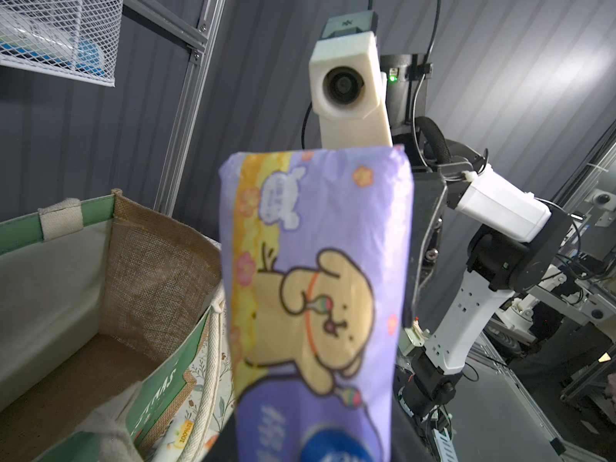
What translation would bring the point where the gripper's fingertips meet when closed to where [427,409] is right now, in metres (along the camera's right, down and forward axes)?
(0.242, 0.293, 0.430)

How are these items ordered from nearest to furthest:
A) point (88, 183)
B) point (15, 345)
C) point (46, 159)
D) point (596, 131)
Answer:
point (15, 345) < point (46, 159) < point (88, 183) < point (596, 131)

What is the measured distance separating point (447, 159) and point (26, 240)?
404 mm

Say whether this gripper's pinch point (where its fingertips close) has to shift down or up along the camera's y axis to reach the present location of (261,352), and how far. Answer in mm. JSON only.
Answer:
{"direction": "up", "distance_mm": 26}

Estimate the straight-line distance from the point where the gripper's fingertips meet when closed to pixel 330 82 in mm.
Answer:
124

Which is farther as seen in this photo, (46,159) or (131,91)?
(131,91)

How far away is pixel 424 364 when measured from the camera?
516 mm

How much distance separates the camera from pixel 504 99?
619mm

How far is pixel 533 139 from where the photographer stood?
2.102 ft

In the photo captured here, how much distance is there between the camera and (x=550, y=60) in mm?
584

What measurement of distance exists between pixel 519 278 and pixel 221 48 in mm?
778

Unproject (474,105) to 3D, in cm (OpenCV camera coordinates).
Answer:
(41.2, -29.1, 62.9)

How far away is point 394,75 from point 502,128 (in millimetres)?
627

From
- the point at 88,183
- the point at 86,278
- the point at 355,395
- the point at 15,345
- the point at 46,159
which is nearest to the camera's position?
the point at 355,395

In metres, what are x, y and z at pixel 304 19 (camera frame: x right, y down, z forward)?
(-0.008, -0.471, 0.616)

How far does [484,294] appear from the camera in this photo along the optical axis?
0.415 m

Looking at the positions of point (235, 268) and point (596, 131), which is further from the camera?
point (596, 131)

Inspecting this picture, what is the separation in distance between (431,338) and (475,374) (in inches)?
18.43

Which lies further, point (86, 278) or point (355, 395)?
point (86, 278)

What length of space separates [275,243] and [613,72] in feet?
3.113

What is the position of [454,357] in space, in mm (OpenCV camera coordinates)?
(267, 215, 465)

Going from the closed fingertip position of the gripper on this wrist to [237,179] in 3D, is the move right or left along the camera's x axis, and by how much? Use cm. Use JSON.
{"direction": "left", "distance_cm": 1.8}

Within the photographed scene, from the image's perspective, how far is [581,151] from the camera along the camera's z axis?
0.637 m

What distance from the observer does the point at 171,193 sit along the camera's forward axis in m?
0.776

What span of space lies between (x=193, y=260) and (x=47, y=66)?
22.7cm

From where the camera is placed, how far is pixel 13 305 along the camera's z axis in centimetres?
25.6

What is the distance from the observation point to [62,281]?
300mm
